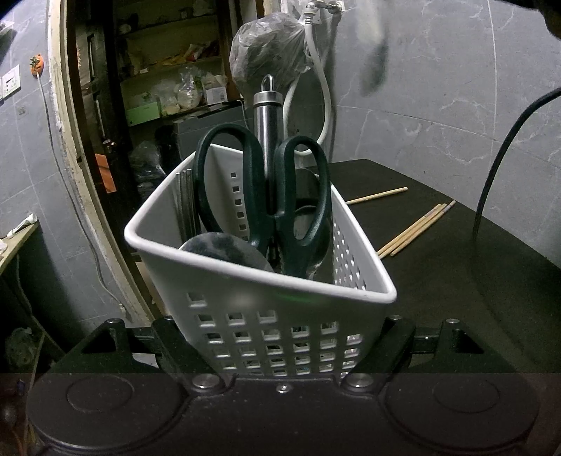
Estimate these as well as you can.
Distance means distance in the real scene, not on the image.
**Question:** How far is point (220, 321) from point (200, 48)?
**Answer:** About 209.5 centimetres.

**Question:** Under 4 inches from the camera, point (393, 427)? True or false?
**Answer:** True.

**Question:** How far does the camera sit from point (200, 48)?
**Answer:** About 146.3 centimetres.

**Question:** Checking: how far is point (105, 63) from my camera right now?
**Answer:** About 96.7 centimetres.

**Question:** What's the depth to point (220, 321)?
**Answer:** About 7.7 centimetres.

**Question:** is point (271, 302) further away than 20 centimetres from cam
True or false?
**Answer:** False.

